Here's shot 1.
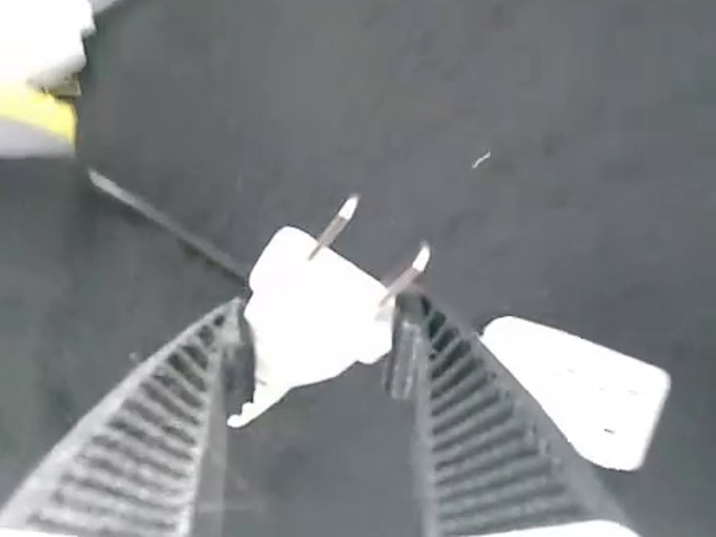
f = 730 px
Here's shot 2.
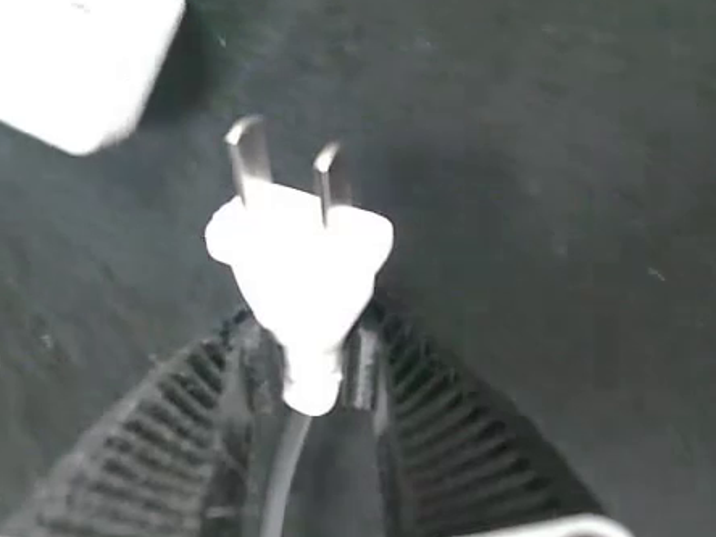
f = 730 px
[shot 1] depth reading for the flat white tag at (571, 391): 23 cm
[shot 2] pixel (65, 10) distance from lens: 10 cm
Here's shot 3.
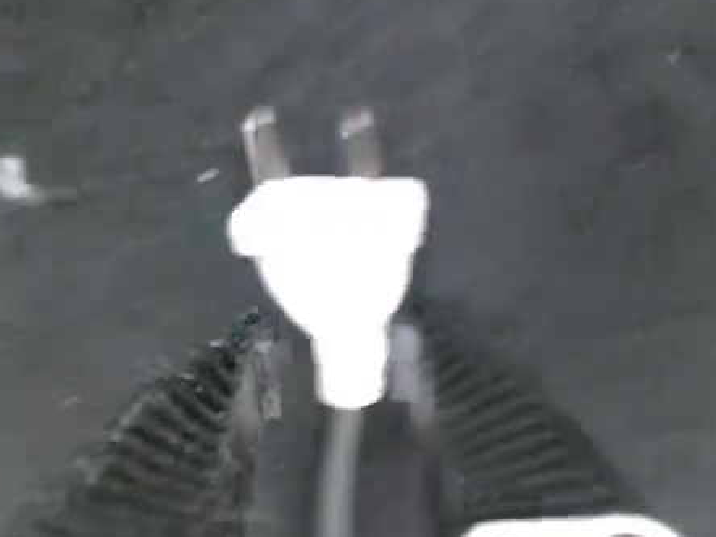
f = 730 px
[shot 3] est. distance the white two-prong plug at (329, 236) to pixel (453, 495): 4 cm
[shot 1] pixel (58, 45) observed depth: 24 cm
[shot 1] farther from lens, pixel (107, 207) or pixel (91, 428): pixel (107, 207)
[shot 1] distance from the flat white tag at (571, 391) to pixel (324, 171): 10 cm
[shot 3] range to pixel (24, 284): 11 cm
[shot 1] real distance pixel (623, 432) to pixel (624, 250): 6 cm
